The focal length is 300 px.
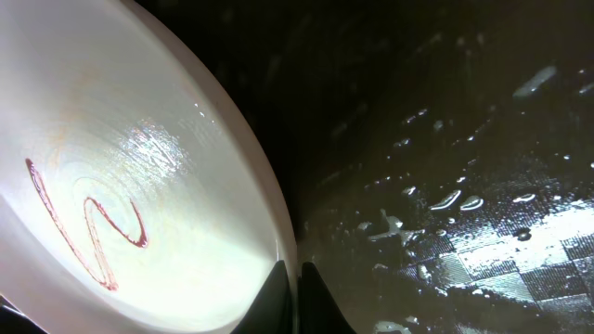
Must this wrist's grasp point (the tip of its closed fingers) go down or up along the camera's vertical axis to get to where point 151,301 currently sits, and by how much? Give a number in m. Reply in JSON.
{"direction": "down", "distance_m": 0.034}

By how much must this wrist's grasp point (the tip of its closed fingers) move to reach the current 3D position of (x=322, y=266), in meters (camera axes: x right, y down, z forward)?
(0.011, 0.002, 0.016)

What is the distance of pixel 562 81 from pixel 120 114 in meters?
0.124

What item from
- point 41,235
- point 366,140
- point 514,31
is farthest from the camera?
point 41,235

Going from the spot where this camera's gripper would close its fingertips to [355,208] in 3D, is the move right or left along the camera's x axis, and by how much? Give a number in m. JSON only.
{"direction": "right", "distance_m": 0.020}

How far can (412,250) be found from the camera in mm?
96

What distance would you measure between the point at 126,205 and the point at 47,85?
51 mm

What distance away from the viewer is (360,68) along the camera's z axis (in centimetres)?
7.6

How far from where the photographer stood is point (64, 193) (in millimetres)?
132

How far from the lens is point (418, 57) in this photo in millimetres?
71

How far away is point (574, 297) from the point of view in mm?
87

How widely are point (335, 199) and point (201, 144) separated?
0.046 meters

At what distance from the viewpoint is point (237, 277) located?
118 mm

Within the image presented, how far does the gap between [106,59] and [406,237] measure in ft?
0.359

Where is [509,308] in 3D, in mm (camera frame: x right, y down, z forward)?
(68, 45, 95)

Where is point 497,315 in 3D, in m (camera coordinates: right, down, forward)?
(0.067, 0.049, 0.098)

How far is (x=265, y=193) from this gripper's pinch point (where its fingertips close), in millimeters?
28

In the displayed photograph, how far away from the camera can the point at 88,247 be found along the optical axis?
147mm

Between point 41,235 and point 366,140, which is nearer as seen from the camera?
point 366,140

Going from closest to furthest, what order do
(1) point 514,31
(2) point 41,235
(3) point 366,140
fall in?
(1) point 514,31, (3) point 366,140, (2) point 41,235

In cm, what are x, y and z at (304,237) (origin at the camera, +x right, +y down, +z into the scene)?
(0.4, 2.6, 10.7)

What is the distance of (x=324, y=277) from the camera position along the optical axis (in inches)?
4.44

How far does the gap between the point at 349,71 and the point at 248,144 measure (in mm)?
36

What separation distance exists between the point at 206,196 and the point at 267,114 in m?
0.038

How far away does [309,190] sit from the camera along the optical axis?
0.097m

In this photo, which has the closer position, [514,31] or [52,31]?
[514,31]

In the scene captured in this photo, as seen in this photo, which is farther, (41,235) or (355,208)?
(41,235)
